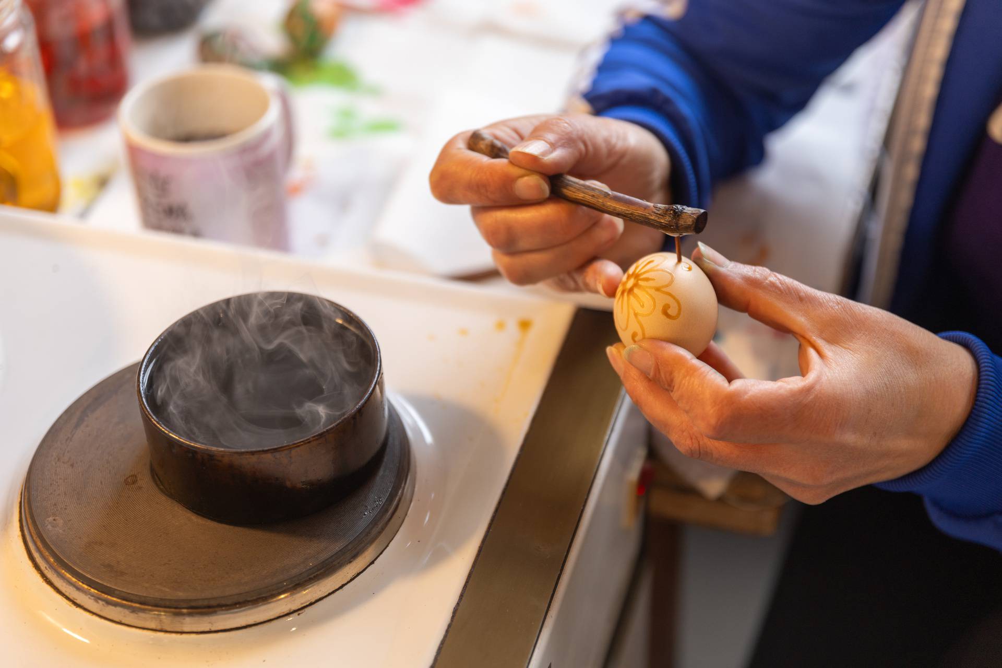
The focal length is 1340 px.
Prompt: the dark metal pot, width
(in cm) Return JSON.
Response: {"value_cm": 9.9}

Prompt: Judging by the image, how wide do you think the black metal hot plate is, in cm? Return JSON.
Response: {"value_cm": 15.0}

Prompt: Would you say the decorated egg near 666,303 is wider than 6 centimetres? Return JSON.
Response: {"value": false}

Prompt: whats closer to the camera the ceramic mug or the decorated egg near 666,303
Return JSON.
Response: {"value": "decorated egg"}

